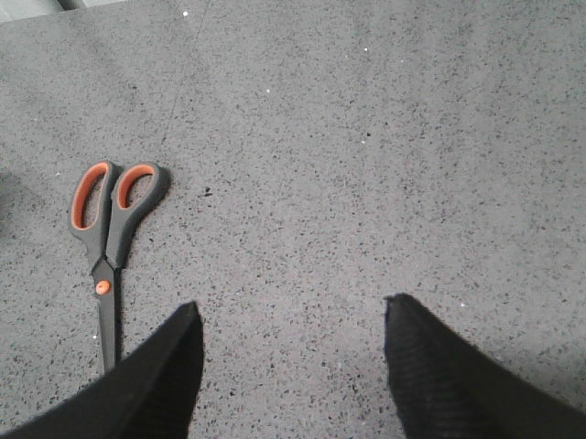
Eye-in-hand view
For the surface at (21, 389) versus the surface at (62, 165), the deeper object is the surface at (62, 165).
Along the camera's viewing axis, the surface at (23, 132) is 45.1 cm out.
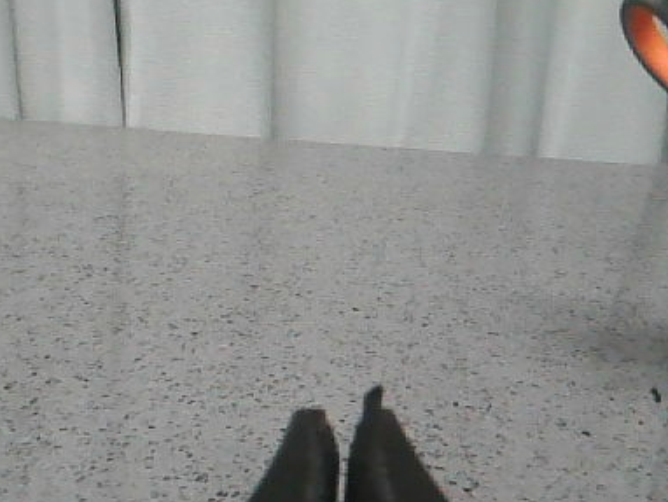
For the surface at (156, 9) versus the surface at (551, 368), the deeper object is the surface at (156, 9).
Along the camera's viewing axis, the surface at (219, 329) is 35.3 cm out.
